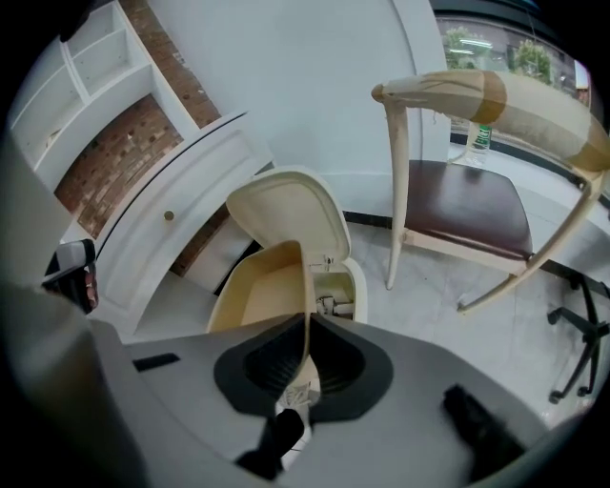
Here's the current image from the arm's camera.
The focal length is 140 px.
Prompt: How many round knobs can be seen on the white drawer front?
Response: Just one

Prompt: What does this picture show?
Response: A wide-angle view from a gripper shows its jaws at an open cream bin, with white furniture on the left and a wooden chair by a window on the right.

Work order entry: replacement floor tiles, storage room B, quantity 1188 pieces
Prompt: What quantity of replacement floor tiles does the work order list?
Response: The work order lists 1188 pieces.

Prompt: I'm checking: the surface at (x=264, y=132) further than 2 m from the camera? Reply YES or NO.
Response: NO

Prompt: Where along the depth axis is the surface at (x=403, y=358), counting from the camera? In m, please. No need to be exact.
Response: Approximately 0.04 m

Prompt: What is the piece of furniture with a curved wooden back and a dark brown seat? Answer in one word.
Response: Chair

